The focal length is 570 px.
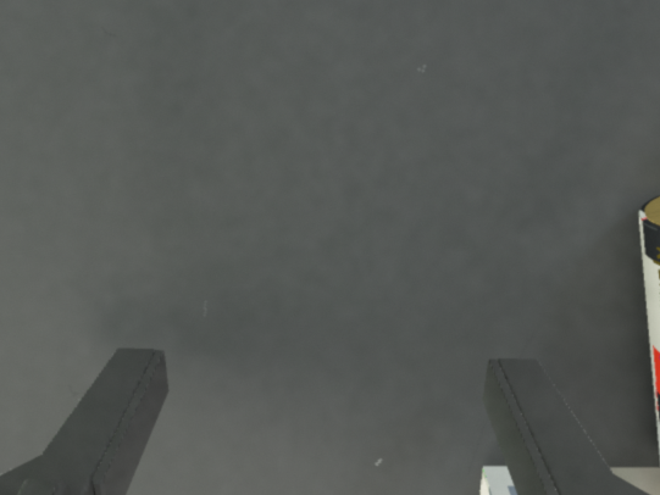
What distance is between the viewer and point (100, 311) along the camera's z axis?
0.137 m

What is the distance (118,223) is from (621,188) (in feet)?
0.362

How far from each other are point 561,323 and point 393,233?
0.047m

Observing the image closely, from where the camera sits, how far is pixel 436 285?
0.436 feet

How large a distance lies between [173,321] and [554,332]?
0.300 ft

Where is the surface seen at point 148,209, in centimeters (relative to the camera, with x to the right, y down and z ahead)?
(-4.1, -0.9, 12.6)

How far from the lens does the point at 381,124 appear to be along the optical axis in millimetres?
118

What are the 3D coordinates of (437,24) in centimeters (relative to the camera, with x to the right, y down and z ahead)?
(2.1, -4.3, 11.0)

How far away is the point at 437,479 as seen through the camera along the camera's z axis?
15.7cm

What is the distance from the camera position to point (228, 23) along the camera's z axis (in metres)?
0.110

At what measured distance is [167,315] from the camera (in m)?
0.137

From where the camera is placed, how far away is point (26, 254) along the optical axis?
0.428ft

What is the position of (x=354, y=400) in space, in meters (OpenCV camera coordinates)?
(0.006, 0.039, 0.147)

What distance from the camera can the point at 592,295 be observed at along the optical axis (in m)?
0.133

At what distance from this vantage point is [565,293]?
13.3cm
